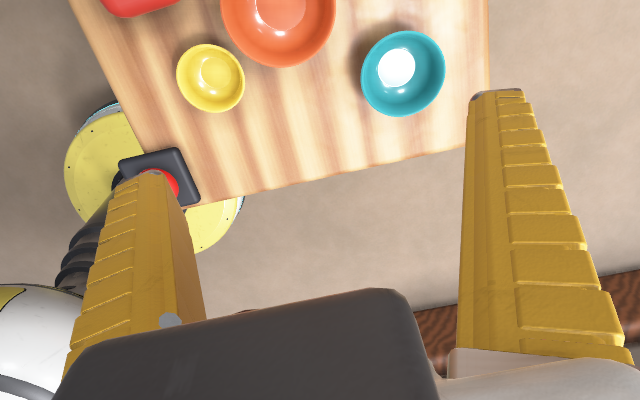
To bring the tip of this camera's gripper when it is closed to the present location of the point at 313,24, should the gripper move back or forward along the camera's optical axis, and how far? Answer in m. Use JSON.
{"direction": "forward", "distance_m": 0.221}

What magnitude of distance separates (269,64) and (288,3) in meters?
0.065

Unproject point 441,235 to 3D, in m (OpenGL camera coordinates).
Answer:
(0.451, -0.132, -1.512)

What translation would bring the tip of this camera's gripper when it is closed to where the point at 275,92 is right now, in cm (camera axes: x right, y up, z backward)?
(-4.7, 10.0, -26.8)

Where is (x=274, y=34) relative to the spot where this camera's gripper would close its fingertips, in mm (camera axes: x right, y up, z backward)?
(-44, 146, -230)

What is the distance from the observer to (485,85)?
0.440m

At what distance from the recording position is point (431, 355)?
4.918 feet

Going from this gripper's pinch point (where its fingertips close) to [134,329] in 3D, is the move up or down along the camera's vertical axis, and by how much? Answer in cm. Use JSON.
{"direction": "down", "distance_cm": 4.3}

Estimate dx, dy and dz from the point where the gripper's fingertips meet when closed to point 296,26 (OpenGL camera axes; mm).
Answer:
(-22, 154, -229)

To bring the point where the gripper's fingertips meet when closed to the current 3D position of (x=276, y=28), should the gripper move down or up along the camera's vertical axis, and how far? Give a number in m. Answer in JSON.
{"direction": "up", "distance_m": 0.152}

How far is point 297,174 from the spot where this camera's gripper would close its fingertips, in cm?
32.1

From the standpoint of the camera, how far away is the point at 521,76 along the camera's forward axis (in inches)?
47.93

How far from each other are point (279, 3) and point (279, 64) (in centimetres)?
6.2

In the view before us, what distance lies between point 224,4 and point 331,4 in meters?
0.092

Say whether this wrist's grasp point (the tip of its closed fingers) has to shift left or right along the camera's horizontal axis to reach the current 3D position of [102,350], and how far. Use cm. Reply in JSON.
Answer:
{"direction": "left", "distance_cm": 1.8}

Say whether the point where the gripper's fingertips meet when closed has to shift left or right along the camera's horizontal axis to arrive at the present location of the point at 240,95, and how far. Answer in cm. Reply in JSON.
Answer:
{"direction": "left", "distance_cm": 7.8}

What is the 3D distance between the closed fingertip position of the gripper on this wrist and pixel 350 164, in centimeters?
31.8

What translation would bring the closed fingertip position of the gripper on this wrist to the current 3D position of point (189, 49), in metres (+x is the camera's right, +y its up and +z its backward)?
(-0.121, 0.125, -0.212)

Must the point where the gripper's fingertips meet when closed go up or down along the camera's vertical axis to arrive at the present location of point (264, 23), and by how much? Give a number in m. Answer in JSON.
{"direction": "up", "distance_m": 0.156}

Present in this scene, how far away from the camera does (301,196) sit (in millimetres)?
1407
